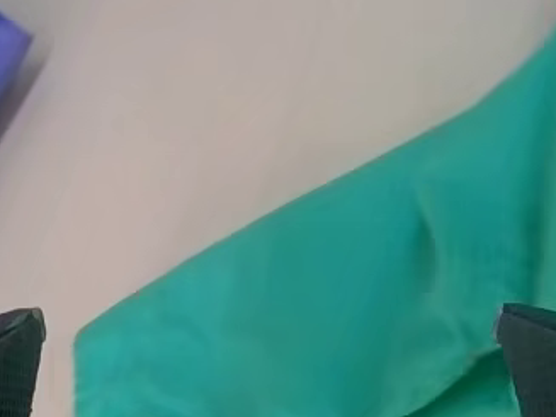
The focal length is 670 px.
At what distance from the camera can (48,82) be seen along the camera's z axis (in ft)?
1.621

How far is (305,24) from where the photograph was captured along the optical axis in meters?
0.382

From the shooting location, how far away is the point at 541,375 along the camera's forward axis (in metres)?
0.093

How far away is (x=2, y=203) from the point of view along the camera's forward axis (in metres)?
0.440

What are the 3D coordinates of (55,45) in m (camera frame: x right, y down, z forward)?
(-0.173, -0.127, 0.519)

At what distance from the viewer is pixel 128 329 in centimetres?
28.3

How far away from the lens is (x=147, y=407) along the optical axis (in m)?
0.256

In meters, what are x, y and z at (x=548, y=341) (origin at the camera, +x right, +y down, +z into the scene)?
(0.036, 0.018, 0.092)

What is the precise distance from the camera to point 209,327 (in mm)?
261

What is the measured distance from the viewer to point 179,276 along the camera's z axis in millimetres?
284

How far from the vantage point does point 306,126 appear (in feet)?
1.095

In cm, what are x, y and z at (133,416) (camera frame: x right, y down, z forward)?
(-5.7, 8.3, 25.7)
